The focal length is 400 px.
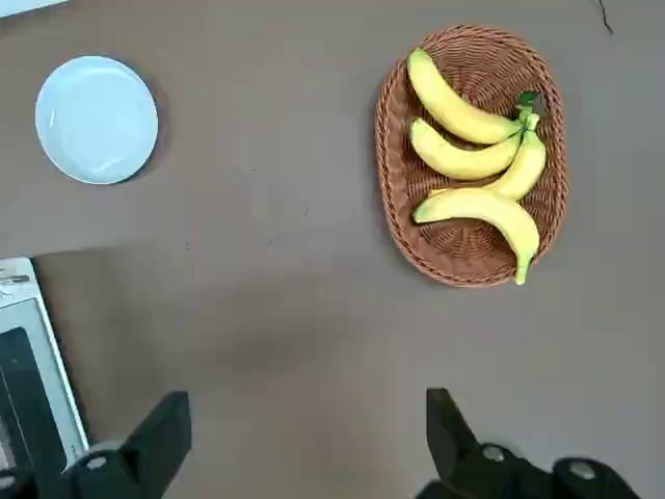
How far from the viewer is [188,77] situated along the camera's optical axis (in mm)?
579

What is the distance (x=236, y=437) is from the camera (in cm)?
63.9

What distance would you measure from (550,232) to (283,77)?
42.9 centimetres

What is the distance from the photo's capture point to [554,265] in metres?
0.592

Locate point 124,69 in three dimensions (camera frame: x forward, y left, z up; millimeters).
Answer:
(563, 296, 257)

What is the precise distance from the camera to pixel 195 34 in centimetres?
57.3

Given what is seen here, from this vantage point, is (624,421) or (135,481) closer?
(135,481)

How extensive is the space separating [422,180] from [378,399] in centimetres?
34.0

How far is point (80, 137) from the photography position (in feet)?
1.906

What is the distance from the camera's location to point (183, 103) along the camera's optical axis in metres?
0.583

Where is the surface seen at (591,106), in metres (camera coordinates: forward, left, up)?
(0.565, -0.366, 0.205)

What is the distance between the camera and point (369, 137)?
1.901 feet

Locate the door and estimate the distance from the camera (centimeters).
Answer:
(31, 374), 57.2 centimeters

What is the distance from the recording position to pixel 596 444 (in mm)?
620

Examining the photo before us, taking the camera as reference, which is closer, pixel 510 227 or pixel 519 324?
pixel 510 227

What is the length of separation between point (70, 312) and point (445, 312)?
0.580 metres

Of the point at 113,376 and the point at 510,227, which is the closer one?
the point at 510,227

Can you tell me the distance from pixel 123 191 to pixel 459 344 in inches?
21.91
